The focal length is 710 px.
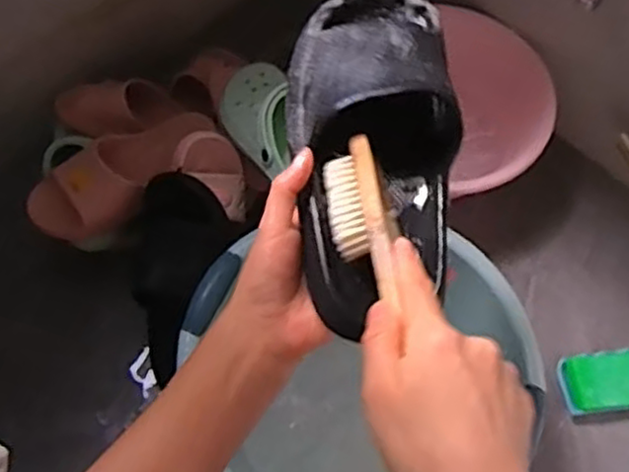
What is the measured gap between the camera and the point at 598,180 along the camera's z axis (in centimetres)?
105.7

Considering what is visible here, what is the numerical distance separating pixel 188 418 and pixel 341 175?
17.9 centimetres

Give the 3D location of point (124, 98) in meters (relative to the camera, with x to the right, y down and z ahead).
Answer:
(-0.256, -0.186, 0.945)

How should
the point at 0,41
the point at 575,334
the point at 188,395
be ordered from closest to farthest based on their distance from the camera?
the point at 188,395, the point at 0,41, the point at 575,334

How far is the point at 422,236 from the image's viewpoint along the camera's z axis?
0.470 m

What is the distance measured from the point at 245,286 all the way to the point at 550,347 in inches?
24.11

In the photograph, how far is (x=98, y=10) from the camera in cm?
95.6

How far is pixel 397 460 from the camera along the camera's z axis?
0.328 m

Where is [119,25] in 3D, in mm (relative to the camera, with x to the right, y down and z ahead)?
(-284, -307, 1016)

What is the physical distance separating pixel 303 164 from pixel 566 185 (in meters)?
0.694

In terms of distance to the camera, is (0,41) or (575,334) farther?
(575,334)

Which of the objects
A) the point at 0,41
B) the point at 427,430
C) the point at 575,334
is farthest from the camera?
the point at 575,334

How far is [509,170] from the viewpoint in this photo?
0.917 m

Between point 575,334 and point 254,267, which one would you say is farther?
point 575,334

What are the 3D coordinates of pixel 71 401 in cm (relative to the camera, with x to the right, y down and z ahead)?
(-31.6, 21.5, 91.9)

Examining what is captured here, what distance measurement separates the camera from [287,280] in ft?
1.476

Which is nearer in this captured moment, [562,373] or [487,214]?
[562,373]

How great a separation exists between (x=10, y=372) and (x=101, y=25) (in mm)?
488

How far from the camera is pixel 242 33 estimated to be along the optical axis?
49.02 inches

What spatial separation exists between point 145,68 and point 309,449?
67.1 cm

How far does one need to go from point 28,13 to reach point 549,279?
759 mm

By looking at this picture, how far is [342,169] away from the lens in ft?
1.524

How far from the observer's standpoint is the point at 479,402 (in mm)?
337
